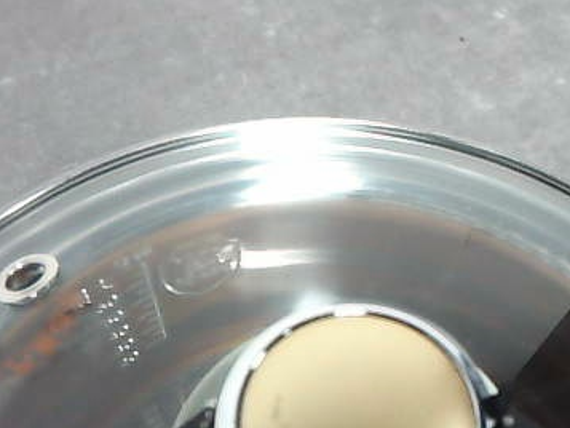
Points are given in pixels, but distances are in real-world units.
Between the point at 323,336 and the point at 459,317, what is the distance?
0.264 feet

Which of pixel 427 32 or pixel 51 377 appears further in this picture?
pixel 427 32

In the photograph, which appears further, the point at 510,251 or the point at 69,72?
the point at 69,72

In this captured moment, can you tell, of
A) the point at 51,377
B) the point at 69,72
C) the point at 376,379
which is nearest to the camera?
the point at 376,379

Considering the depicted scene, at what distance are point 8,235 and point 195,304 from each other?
0.051 meters

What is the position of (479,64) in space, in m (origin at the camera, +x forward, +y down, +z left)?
(0.455, -0.093, -0.122)

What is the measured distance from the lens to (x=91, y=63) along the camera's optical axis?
0.456m

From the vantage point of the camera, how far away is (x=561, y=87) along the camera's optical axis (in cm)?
44.1

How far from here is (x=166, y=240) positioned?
0.636 ft

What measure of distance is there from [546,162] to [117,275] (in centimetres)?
29.1

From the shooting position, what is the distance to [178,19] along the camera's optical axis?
480 mm

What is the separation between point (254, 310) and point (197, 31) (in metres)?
0.319

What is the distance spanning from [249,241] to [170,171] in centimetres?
3.0

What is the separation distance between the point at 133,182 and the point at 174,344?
4.6 cm

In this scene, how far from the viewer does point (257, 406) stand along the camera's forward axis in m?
0.110

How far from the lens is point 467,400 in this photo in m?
0.108

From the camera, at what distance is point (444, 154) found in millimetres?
203

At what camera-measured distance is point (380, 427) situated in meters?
0.106

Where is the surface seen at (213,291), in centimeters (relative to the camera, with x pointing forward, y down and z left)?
(19.1, 2.0, 1.9)

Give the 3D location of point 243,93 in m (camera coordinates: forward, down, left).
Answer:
(0.440, -0.071, 0.024)

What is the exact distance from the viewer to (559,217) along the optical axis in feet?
0.612

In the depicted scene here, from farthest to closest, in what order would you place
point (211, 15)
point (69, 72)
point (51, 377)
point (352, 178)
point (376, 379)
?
point (211, 15) > point (69, 72) > point (352, 178) > point (51, 377) > point (376, 379)

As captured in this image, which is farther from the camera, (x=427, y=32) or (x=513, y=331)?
(x=427, y=32)
